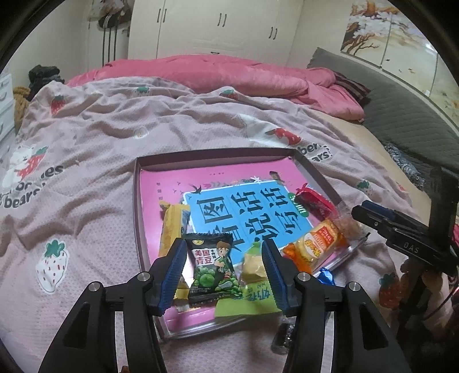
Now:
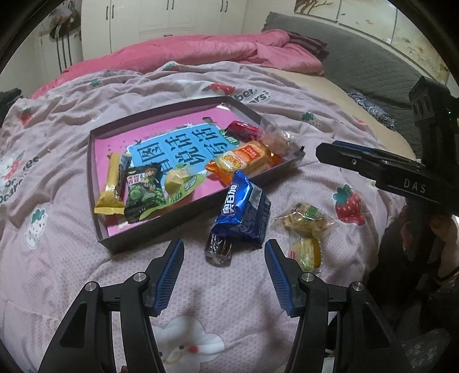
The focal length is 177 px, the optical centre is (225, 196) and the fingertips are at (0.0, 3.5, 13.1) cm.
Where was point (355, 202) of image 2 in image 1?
[395, 288]
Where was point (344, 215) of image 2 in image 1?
[384, 300]
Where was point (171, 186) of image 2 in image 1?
[252, 276]
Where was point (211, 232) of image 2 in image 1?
[283, 325]
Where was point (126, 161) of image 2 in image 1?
[186, 219]
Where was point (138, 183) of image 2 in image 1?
[211, 265]
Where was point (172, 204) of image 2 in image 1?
[254, 301]
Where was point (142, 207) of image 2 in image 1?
[214, 296]
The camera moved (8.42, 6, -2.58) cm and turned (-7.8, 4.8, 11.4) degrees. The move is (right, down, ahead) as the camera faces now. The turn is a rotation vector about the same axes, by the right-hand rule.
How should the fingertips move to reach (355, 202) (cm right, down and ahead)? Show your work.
Match in image 1: (395, 288)
Lens distortion: too large to triangulate
Depth by eye: about 21.6 cm
Right of the camera: about 19.7 cm
Down from the camera: about 0.9 cm
Offset = (right, down, depth) - fingertips = (19.7, 0.9, 21.6) - (0.0, 3.5, 13.1) = (19.7, -2.6, 8.5) cm
Is that point where the fingertips would close? no
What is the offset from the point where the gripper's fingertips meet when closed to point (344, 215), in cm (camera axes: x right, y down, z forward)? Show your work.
Match in image 1: (384, 300)
Lens distortion: too large to triangulate
Depth by eye: about 21.9 cm
Right of the camera: about 17.7 cm
Down from the camera: about 2.9 cm
Offset = (right, down, depth) - fingertips = (17.7, 2.9, 21.9) - (0.0, 3.5, 13.1) = (17.7, -0.6, 8.8) cm
Is that point where the fingertips would close? no
